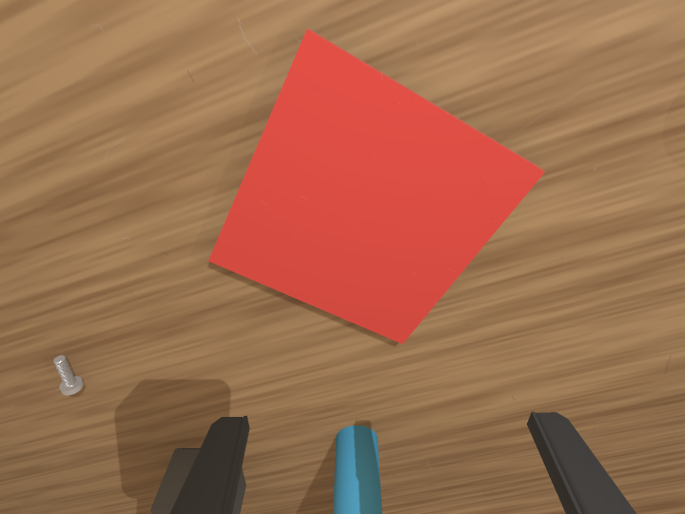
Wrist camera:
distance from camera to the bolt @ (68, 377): 0.19 m
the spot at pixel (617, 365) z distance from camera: 0.19 m
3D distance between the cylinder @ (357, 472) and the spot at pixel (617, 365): 0.13 m
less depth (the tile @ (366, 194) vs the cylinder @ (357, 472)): the tile
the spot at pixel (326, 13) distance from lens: 0.12 m
